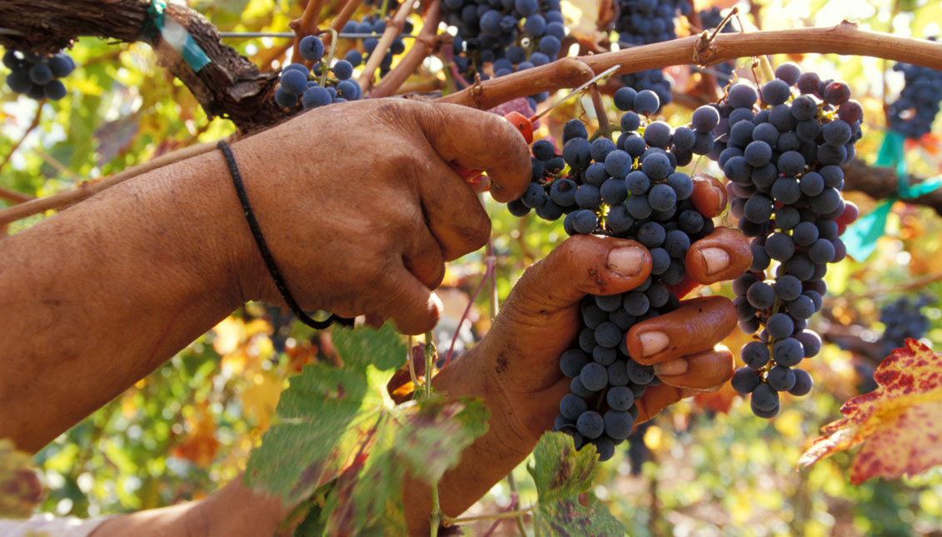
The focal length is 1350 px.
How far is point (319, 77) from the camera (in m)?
0.61
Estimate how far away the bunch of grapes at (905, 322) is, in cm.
116.4
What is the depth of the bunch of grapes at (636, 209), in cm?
56.6
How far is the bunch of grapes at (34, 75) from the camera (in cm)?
75.7
